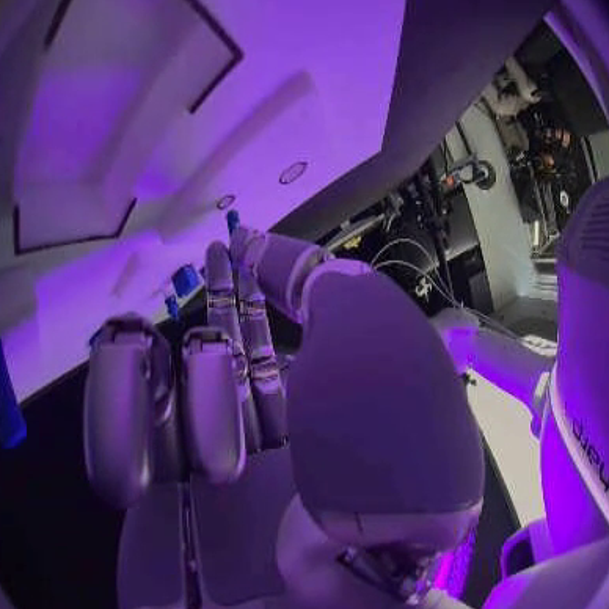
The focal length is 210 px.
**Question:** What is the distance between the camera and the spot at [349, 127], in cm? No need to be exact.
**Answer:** approximately 13 centimetres

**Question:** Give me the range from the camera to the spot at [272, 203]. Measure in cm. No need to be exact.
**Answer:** approximately 18 centimetres

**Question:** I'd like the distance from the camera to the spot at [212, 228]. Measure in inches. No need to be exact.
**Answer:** approximately 6 inches

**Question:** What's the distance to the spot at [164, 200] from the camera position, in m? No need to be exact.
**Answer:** approximately 0.09 metres

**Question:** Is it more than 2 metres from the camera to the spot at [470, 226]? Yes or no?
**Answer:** no

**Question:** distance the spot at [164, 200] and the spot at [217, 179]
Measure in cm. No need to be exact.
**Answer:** approximately 3 centimetres

